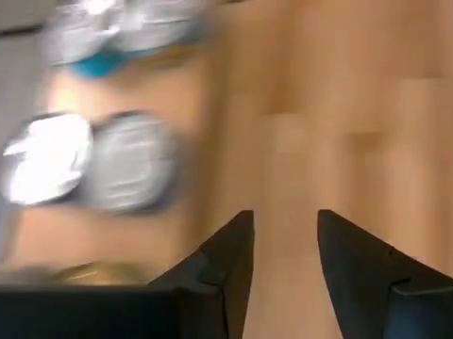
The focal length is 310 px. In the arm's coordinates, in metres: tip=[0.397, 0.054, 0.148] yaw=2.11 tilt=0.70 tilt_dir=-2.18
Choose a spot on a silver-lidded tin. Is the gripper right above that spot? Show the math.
Silver-lidded tin: at (46, 154)
Where the gripper would land: (335, 244)
Offset right in the picture ≈ -0.233 m
Offset up in the picture ≈ 0.076 m
Picture right, in the arm's axes = (cos(yaw), sin(yaw)) = (cos(2.11), sin(2.11)) = (-0.513, 0.858)
Picture up, in the arm's axes = (-sin(yaw), cos(yaw)) = (-0.858, -0.513)
Move = offset right × picture right + offset up × picture up = -0.233 × (-0.513, 0.858) + 0.076 × (-0.858, -0.513) = (0.054, -0.239) m
Target = tip + move = (0.397, 0.054) + (0.054, -0.239) = (0.451, -0.185) m
Length of the move = √(0.054² + (-0.239)²) = 0.245 m
Lined up (within 0.02 m)? 0.245 ≥ 0.02, so no
